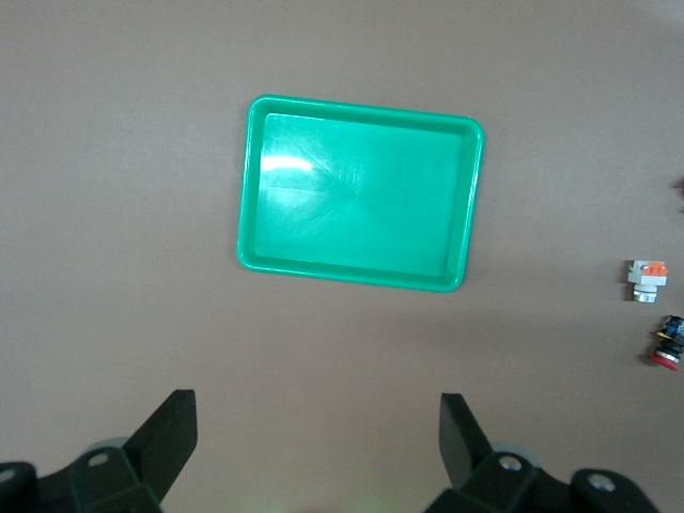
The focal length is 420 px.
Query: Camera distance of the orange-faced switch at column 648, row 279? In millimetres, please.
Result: Close to 606 millimetres.
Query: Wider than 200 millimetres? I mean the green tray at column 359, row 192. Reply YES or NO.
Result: YES
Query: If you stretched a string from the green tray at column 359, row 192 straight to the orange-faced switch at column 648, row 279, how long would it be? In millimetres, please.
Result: Straight line: 445 millimetres.
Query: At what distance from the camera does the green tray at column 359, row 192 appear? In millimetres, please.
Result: The camera is 620 millimetres from the green tray at column 359, row 192.
